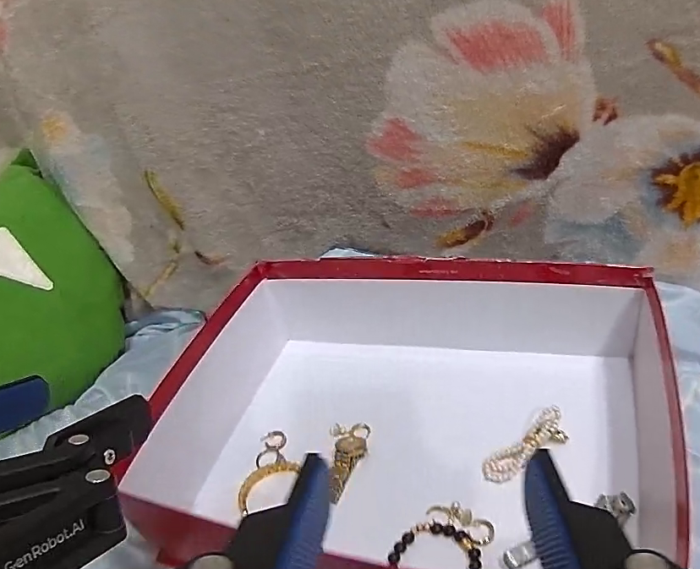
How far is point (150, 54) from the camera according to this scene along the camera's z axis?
0.403 meters

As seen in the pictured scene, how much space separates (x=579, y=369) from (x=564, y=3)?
27.8 centimetres

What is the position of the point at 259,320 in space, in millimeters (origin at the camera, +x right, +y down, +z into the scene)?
(-81, 30, 460)

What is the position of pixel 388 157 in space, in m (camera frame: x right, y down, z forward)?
(0.029, -0.103, 0.415)

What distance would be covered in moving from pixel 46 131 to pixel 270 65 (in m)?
0.278

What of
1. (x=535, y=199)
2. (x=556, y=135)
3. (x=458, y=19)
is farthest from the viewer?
(x=535, y=199)

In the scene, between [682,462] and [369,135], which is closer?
[682,462]

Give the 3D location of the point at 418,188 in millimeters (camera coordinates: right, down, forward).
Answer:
(55, -79, 426)

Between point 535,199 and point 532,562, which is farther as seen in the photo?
point 535,199

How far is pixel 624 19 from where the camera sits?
283mm

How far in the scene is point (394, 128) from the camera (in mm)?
396

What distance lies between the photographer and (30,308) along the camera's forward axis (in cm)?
49.4

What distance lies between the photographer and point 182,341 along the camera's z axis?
0.512 meters

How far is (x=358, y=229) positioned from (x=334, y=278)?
6.2 centimetres

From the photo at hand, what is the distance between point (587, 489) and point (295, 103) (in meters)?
0.360

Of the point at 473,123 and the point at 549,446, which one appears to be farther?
the point at 473,123

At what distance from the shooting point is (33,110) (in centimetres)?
46.6

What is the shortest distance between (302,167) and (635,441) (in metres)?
0.346

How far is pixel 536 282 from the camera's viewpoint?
374mm

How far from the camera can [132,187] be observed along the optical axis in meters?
0.500

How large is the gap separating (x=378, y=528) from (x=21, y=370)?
16.45 inches

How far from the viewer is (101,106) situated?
44.5 centimetres

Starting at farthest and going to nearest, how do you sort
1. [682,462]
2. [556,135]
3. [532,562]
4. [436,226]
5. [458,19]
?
[436,226]
[556,135]
[458,19]
[532,562]
[682,462]
